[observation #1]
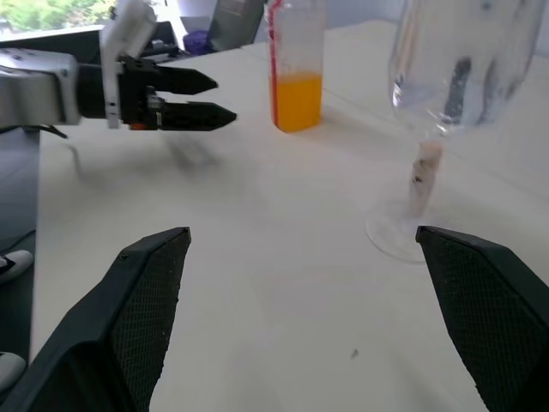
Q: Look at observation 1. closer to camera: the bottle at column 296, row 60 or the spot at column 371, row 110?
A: The bottle at column 296, row 60.
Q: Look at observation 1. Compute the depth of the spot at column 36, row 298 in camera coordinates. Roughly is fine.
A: 240 mm.
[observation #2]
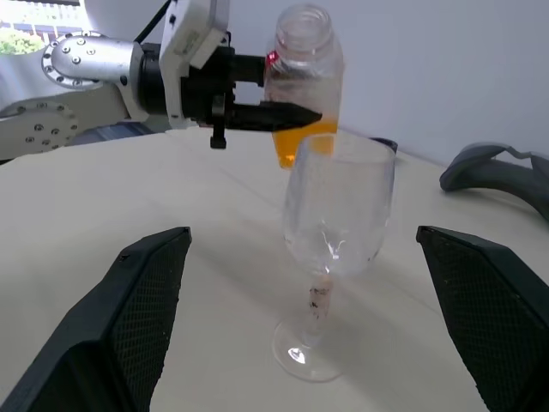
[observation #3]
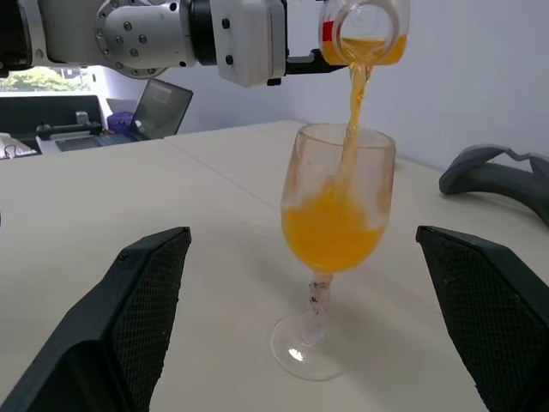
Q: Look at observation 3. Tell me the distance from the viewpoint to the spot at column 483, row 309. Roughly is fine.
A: 72 mm.
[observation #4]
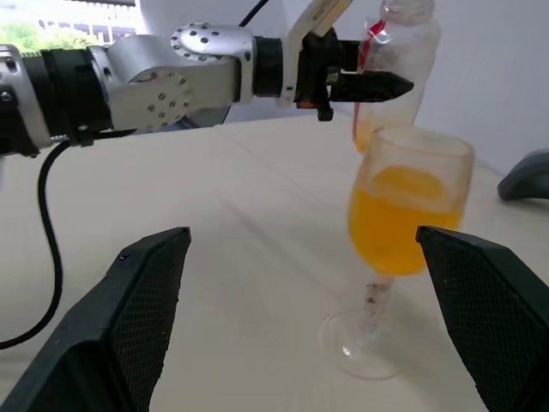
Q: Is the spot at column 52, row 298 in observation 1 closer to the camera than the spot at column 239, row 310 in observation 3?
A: Yes.
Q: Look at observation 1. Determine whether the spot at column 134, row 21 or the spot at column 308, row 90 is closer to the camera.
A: The spot at column 134, row 21.
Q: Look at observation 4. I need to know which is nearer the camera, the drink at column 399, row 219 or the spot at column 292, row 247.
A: The drink at column 399, row 219.
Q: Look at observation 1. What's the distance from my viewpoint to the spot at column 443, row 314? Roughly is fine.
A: 89 mm.
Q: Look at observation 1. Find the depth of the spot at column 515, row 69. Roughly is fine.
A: 167 mm.
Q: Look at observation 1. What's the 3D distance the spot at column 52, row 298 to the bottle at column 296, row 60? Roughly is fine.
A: 314 mm.
